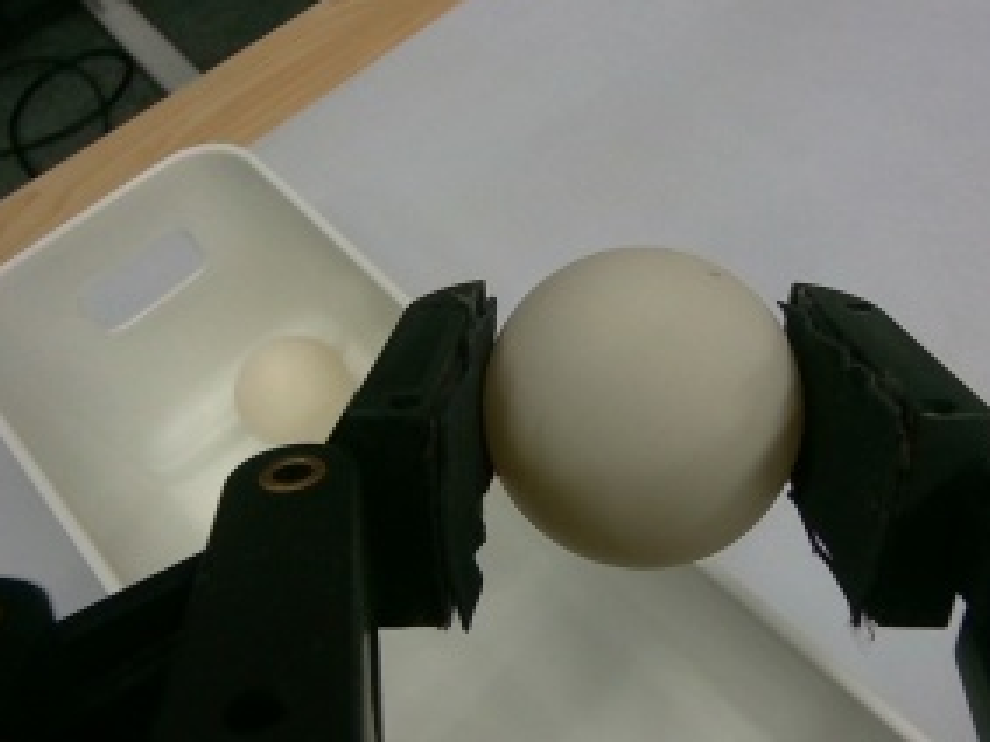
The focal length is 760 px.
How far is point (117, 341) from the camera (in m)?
0.255
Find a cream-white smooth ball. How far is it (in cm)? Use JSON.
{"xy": [641, 372], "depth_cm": 8.7}
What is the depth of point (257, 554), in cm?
6.2
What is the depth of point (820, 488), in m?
0.090
